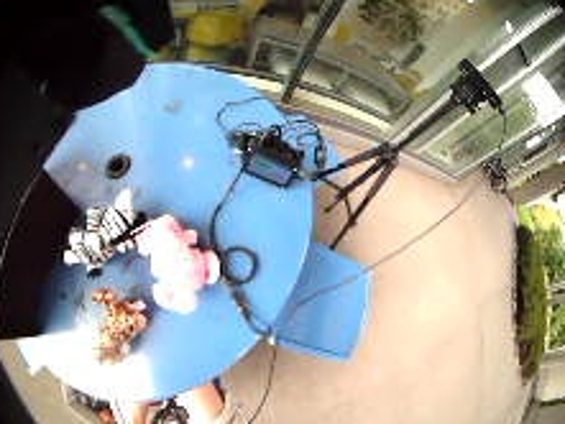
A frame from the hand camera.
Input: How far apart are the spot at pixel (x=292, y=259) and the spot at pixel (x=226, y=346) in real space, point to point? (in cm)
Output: 24.7 cm
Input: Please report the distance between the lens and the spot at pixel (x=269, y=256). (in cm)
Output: 44.2 cm
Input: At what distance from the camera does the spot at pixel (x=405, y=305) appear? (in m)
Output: 1.174 m
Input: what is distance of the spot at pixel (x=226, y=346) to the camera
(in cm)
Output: 33.6 cm
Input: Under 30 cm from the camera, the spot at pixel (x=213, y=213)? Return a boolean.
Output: false
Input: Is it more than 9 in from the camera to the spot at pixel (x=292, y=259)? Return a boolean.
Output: true
